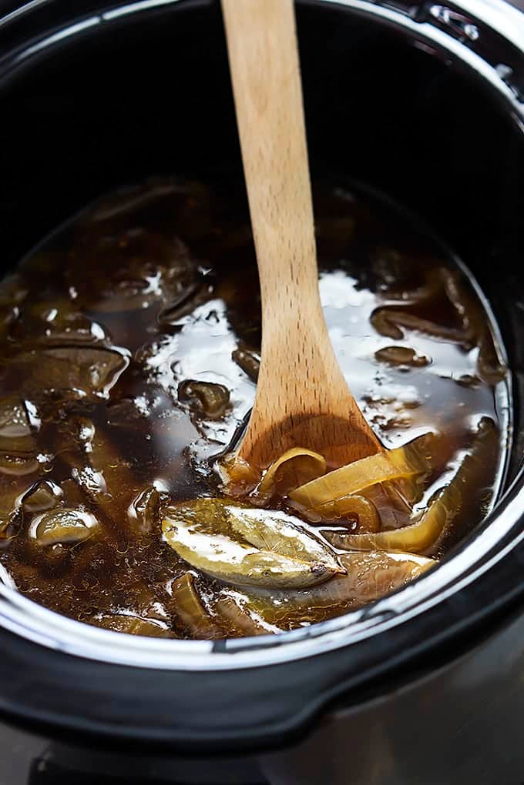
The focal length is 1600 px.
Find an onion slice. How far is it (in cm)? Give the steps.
Location: (363, 476)
Endpoints: (293, 502), (428, 449)
Span in the image = √((428 - 293)² + (502 - 449)²) = 145 px
Real span ≈ 4.9 cm
Depth = focal length · real span / span in the image = 1600 · 4.9 / 145 = 54.1 cm
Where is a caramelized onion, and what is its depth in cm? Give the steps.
Location: (434, 512)
Endpoints: (346, 549), (495, 449)
Span in the image = √((495 - 346)² + (549 - 449)²) = 179 px
Real span ≈ 6.2 cm
Depth = focal length · real span / span in the image = 1600 · 6.2 / 179 = 55.4 cm
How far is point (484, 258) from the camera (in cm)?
63.7
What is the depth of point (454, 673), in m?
0.450
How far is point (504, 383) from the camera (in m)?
0.605
